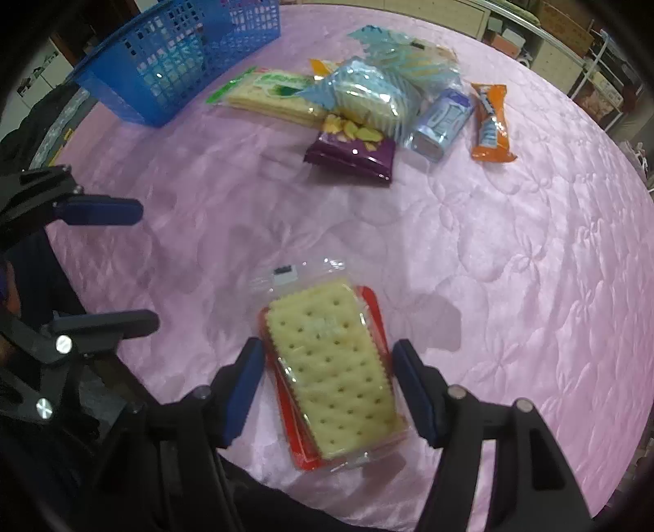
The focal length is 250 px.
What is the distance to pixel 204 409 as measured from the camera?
66 mm

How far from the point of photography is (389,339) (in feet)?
0.37

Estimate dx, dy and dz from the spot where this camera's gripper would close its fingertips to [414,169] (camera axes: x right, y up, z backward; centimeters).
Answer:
(4.9, 10.0, -0.3)

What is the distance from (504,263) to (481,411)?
0.295ft

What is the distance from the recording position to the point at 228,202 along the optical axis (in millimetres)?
135

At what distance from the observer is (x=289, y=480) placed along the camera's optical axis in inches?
3.86

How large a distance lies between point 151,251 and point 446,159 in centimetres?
19.8

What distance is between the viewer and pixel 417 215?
0.12 m

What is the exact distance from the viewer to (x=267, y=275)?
0.12m

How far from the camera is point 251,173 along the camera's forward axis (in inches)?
5.46

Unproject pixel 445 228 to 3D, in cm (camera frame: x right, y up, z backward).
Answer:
(6.3, 2.6, -12.3)

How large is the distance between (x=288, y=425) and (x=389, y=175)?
135 millimetres

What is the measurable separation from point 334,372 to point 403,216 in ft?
0.28

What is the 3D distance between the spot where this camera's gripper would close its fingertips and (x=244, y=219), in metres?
0.08

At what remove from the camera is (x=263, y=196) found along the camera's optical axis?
134 millimetres

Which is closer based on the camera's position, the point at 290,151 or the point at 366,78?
the point at 366,78

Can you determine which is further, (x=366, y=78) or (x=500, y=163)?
(x=500, y=163)

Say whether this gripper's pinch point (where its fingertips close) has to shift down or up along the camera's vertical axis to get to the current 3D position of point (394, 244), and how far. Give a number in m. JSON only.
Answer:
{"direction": "up", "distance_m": 0.053}

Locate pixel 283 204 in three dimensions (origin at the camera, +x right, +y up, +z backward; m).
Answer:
(-0.025, 0.039, -0.132)

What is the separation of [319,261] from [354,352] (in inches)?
1.86

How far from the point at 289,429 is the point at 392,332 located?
6.6 centimetres

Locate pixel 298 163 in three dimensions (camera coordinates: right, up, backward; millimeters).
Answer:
(-18, 67, -138)

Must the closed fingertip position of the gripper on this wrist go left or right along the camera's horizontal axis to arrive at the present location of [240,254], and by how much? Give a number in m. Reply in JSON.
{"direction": "left", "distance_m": 0.048}

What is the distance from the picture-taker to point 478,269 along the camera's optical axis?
116 millimetres
